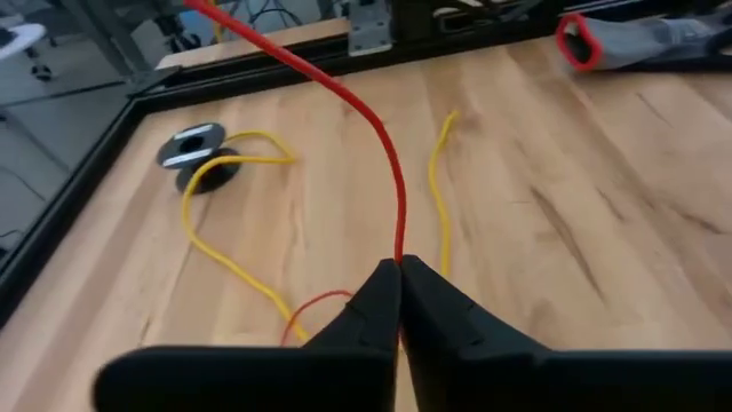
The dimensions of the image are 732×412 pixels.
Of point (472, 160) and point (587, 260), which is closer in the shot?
point (587, 260)

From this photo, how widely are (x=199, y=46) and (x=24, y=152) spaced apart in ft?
3.933

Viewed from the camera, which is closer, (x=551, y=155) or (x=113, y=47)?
(x=551, y=155)

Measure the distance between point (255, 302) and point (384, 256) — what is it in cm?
9.5

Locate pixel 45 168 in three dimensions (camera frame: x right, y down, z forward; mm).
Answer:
(-1661, -209, 1879)

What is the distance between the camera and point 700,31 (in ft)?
1.125

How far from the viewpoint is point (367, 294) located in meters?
0.077

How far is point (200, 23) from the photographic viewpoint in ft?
8.367

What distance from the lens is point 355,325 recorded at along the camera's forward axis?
0.064m

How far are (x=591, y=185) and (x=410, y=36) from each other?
271 millimetres

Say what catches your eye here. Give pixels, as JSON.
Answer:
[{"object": "thin reddish-orange cord", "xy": [372, 120]}]

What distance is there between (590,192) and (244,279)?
0.259 meters

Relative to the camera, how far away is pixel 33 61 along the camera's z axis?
9.544ft

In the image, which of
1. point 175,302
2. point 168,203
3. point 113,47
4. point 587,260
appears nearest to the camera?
point 587,260

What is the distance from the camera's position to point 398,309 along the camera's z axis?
72 mm

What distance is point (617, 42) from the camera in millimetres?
332

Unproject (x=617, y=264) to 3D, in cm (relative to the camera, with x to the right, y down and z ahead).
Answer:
(15.3, 3.4, 22.6)

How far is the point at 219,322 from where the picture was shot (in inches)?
9.91
